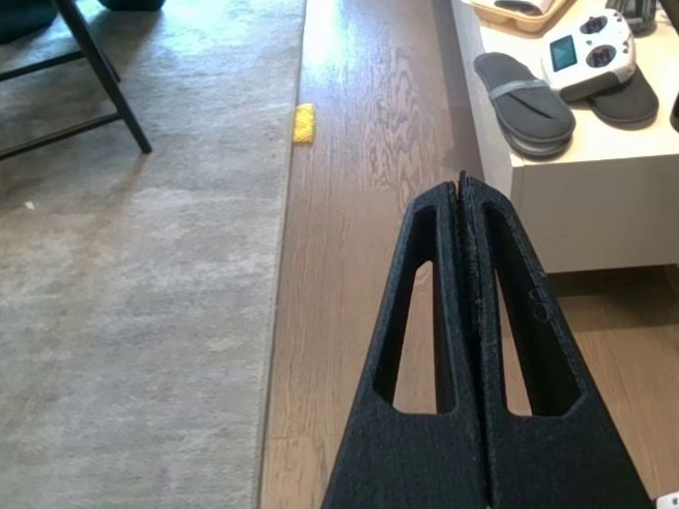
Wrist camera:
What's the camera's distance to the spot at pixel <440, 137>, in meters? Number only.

1.717

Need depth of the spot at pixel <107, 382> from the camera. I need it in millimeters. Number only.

1351

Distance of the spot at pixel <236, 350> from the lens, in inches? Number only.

53.7

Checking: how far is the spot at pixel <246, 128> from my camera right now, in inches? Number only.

71.2

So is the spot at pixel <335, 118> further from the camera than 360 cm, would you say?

no

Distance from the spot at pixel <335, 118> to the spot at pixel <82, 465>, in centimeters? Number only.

103.8

